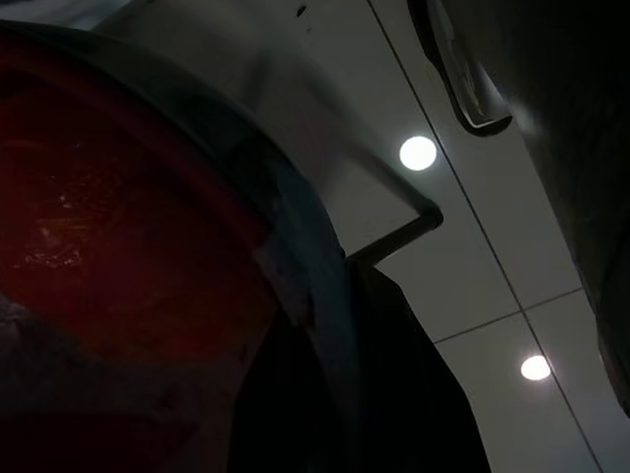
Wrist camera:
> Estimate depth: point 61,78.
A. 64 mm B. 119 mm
A
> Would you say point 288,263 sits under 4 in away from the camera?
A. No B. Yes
B
